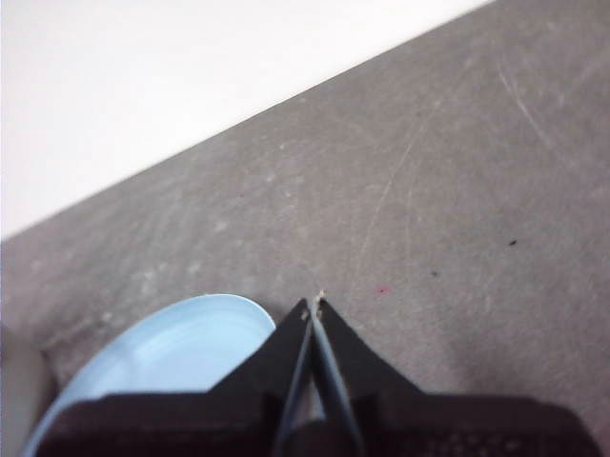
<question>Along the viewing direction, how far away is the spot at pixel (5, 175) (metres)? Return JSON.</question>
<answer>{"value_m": 0.800}</answer>
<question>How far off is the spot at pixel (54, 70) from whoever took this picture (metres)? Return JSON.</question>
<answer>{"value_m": 0.706}</answer>
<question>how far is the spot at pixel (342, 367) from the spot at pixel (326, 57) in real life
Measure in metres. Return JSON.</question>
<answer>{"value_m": 0.710}</answer>
